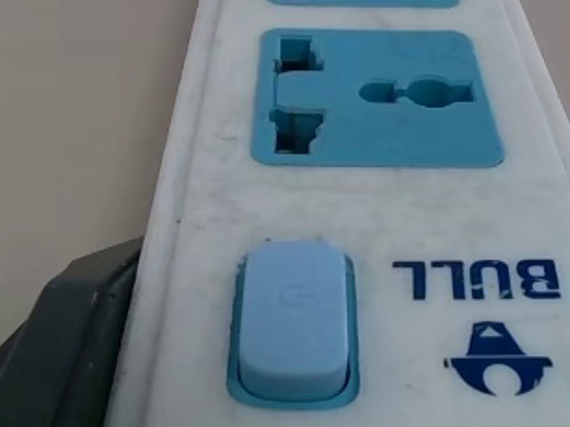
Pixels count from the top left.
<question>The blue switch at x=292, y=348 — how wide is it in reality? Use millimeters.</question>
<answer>Best guess: 12 millimeters.</answer>
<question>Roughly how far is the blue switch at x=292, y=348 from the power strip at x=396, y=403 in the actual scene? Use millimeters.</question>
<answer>My estimate is 11 millimeters.</answer>
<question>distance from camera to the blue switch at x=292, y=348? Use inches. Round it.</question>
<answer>3 inches or so.</answer>
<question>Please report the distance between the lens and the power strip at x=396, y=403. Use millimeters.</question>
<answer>About 69 millimeters.</answer>
